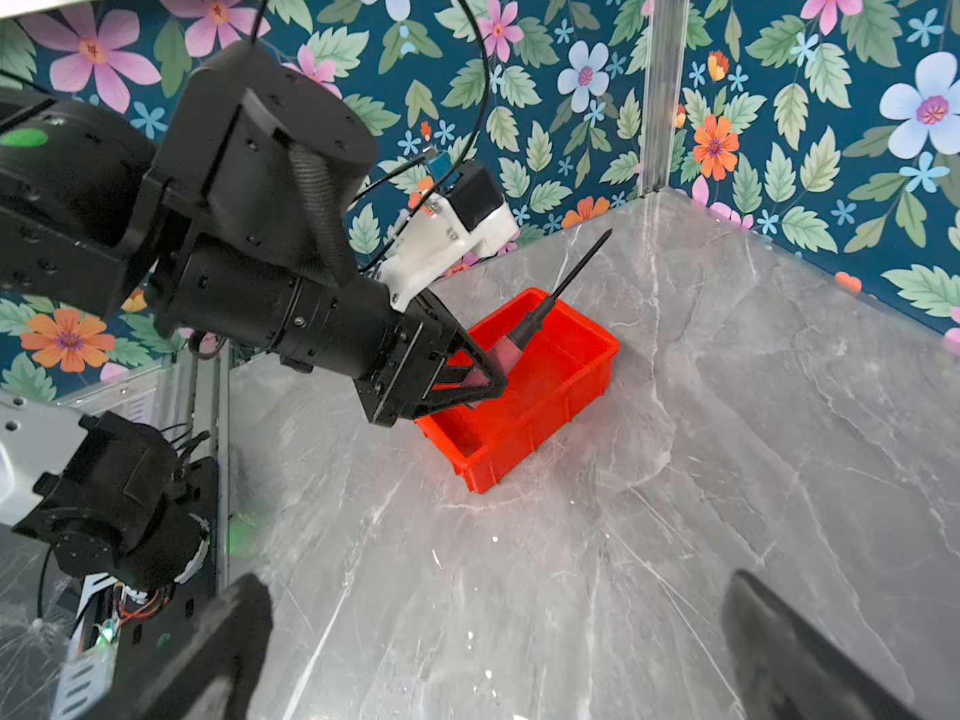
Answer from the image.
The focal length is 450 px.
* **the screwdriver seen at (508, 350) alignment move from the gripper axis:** 2.2 cm to the right / 7.0 cm down
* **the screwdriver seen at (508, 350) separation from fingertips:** 25.0 cm
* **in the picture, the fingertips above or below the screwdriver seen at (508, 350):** below
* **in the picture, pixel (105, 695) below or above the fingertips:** below
